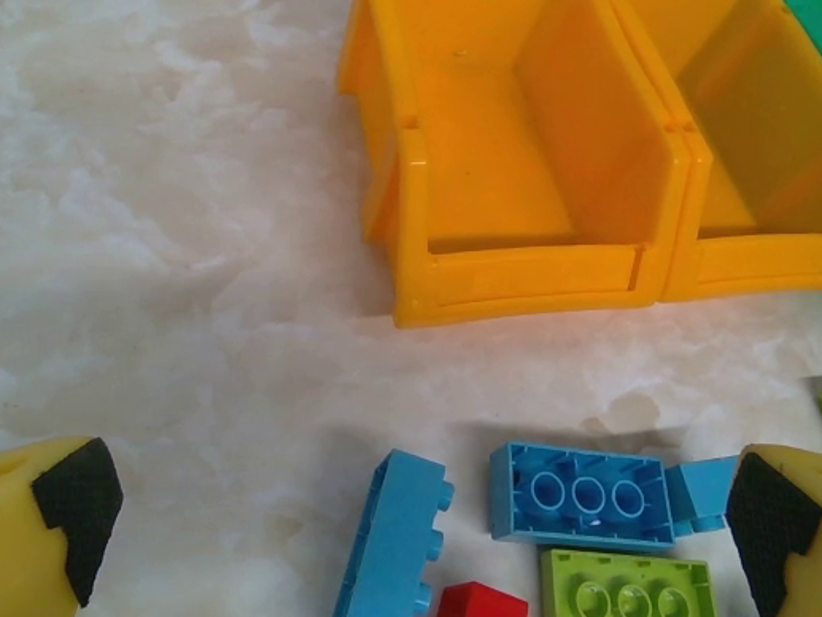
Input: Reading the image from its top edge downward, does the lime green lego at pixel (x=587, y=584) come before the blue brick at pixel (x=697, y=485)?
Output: No.
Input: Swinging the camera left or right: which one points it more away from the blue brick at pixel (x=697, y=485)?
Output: Left.
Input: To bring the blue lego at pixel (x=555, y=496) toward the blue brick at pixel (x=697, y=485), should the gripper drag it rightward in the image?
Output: Yes.
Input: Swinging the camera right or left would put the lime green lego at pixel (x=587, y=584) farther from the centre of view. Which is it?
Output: Left.
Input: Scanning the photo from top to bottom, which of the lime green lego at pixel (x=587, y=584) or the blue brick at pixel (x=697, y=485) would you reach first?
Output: The blue brick.
